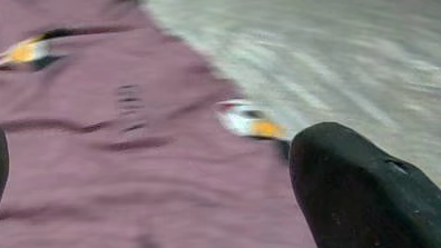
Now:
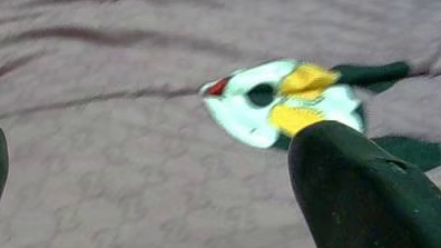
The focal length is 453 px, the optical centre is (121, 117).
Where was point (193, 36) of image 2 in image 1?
out of view
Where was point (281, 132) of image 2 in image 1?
out of view
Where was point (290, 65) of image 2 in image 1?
out of view
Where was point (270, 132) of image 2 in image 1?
out of view
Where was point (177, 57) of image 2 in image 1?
out of view
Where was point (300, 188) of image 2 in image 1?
on the gripper
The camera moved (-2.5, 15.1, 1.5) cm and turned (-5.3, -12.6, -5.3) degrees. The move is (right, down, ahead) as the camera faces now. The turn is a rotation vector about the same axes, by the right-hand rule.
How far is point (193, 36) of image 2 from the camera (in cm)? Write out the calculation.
Same point in image 1: out of view, so can't triangulate
Depth ~ 34.5 cm
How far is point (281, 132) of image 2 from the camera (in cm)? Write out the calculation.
Same point in image 1: out of view, so can't triangulate
Depth ~ 27.3 cm
